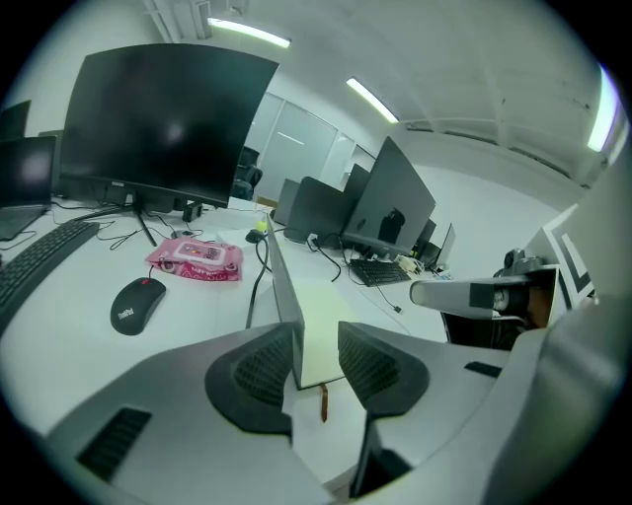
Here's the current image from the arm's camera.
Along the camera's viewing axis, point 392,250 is 73.0 cm out.
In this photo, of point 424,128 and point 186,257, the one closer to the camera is point 186,257.
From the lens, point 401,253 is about 80.6 cm away.
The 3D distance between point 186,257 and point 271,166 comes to 288.2 cm.
